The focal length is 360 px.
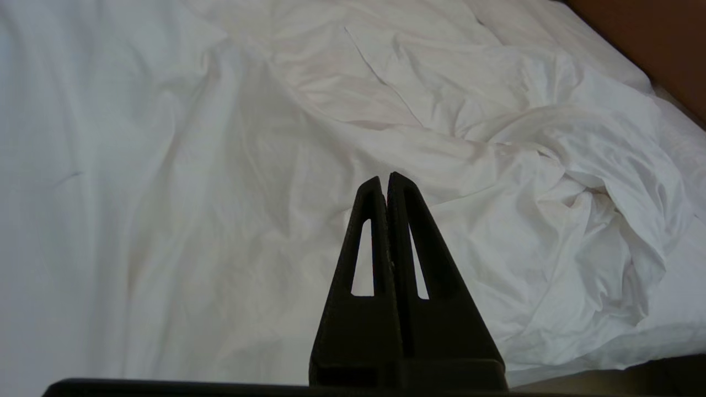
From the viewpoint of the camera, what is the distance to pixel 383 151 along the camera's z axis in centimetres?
35.5

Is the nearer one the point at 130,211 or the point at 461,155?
the point at 130,211

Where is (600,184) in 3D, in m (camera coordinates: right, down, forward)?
(0.380, -0.028, 0.546)

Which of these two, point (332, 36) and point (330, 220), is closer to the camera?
point (330, 220)

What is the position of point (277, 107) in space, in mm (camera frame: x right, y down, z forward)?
(-76, -95, 357)

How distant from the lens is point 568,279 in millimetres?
541

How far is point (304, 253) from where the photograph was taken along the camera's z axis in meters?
0.345

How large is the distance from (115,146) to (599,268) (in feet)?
2.144

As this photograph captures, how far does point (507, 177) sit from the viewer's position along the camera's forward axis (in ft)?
1.436

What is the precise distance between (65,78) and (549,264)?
0.521m

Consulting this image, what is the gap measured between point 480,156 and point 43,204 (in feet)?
1.389

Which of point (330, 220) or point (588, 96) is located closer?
point (330, 220)

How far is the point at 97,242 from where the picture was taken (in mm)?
285

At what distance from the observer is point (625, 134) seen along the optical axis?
0.596 meters

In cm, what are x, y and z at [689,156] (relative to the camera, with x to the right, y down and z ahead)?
(105.3, -14.7, 111.4)

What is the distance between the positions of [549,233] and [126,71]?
484 millimetres

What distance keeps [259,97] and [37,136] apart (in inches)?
7.23

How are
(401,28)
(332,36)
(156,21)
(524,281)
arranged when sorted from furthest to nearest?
1. (401,28)
2. (332,36)
3. (524,281)
4. (156,21)

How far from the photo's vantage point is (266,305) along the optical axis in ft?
1.020

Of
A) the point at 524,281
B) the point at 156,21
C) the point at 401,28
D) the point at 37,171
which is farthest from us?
the point at 401,28

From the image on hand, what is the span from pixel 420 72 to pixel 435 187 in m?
0.501

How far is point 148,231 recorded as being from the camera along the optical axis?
31.4cm

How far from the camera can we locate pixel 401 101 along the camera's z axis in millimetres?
707
